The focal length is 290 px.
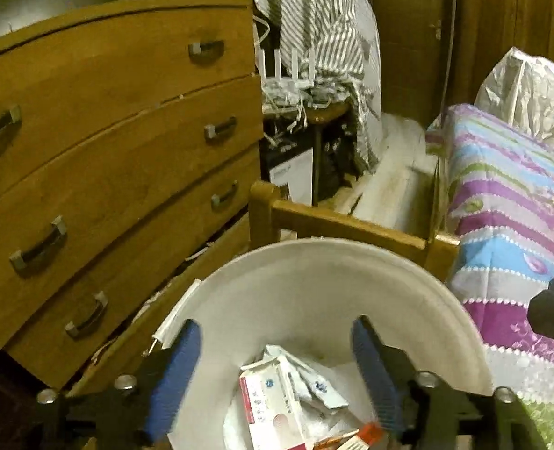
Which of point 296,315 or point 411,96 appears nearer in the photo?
point 296,315

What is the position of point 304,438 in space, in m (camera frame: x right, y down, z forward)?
(0.027, 0.201, 0.217)

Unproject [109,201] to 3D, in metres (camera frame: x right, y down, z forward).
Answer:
(-0.267, -0.043, 0.401)

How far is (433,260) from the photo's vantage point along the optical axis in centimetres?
25.7

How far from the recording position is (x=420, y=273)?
0.216m

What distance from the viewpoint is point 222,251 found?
0.720 m

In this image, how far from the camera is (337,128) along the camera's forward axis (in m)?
1.062

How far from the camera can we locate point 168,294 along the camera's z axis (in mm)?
580

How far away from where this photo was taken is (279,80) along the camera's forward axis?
40.75 inches

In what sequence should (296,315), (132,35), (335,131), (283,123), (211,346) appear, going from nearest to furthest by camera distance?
(211,346), (296,315), (132,35), (283,123), (335,131)

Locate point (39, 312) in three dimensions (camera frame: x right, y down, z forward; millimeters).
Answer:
(-371, 124, 316)

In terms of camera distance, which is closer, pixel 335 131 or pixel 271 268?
pixel 271 268

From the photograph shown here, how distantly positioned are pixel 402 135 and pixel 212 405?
213.8 centimetres

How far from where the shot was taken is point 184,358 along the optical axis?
0.093m

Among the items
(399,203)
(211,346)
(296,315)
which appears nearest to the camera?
(211,346)

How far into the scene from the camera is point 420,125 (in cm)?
215.9

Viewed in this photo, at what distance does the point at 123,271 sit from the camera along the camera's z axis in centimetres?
47.1

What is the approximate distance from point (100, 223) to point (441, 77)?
2.557 meters

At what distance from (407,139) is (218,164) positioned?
67.13 inches

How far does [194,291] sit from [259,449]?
171 mm

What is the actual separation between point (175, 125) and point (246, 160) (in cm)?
27.3

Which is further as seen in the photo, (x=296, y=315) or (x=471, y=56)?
(x=471, y=56)
